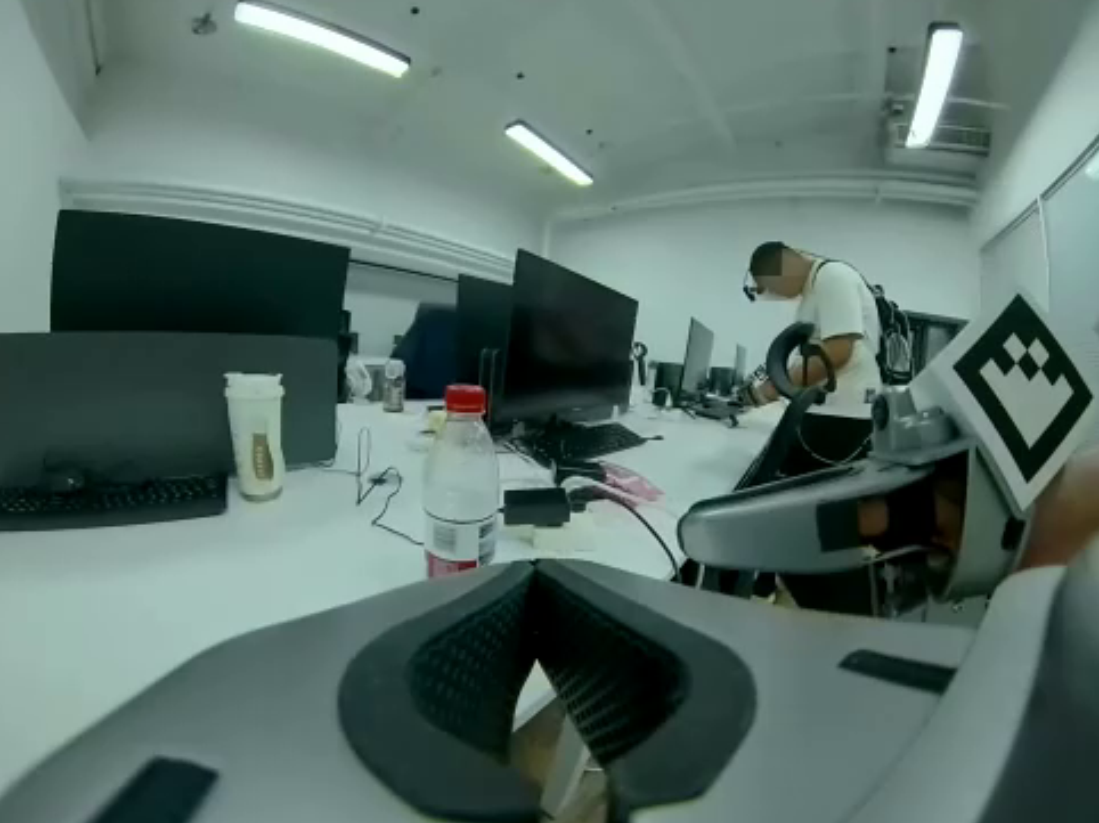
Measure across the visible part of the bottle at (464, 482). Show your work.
Real size ≈ 6.3 cm
Endpoints: (422, 482), (500, 482)
Apparent size = 500 - 422 = 78 px
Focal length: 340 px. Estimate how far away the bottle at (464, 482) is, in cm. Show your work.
Depth = focal length * real size / apparent size = 340 * 6.3 / 78 = 27.5 cm
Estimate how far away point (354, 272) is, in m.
3.098
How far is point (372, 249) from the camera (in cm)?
292.2
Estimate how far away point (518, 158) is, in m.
3.591
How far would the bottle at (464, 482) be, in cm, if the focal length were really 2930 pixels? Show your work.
Depth = focal length * real size / apparent size = 2930 * 6.3 / 78 = 236.7 cm
